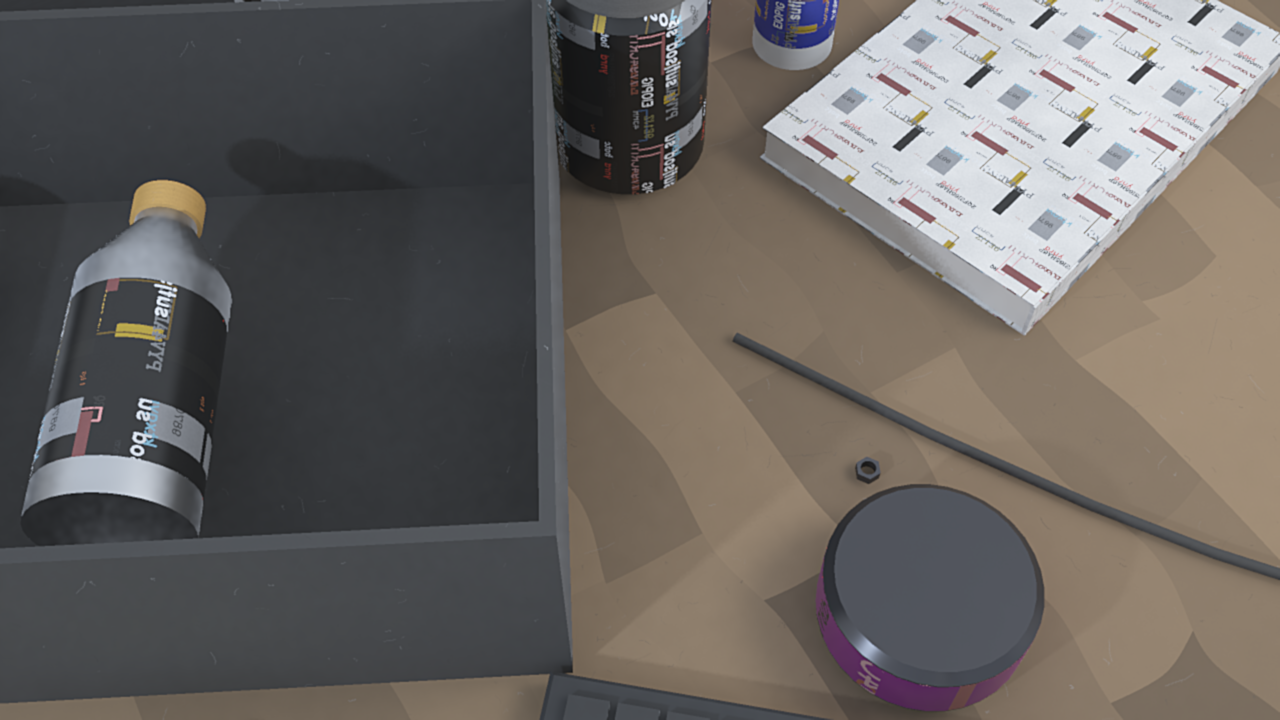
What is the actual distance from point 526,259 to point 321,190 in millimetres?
112

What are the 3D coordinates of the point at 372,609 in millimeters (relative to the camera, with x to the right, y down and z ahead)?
(-94, 87, 474)

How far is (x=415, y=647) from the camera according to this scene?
504mm

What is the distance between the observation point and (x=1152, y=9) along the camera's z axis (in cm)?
71.4

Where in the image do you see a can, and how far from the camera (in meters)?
(928, 597), 0.514 meters

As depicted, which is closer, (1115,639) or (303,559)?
(303,559)

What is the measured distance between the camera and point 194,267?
548 mm

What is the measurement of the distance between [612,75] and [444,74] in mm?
77

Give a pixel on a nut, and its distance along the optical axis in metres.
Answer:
(870, 464), 0.583 metres

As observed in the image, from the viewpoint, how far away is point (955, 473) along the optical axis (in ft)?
1.915

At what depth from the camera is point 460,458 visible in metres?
0.585

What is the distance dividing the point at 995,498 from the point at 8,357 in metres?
0.445

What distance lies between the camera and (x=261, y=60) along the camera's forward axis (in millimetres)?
597

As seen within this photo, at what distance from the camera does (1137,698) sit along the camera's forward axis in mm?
527

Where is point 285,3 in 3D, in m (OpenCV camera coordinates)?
(-0.151, -0.152, 0.576)

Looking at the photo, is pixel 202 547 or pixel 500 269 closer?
pixel 202 547

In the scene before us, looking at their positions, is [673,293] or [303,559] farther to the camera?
[673,293]

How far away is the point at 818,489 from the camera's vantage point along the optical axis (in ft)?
1.901

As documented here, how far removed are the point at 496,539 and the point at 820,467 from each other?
19.6cm
